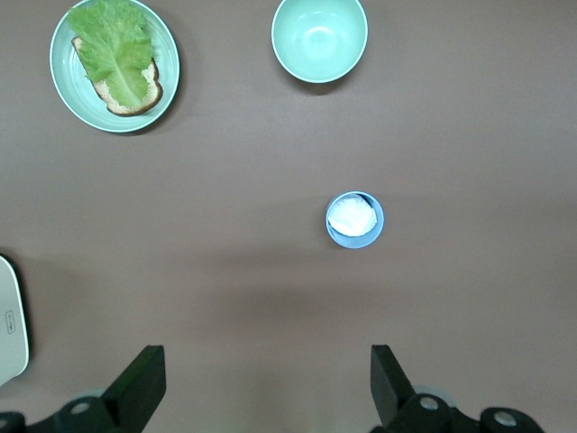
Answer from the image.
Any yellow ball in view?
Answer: No.
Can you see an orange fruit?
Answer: No.
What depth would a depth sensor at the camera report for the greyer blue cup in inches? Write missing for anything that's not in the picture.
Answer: 22.3 inches.
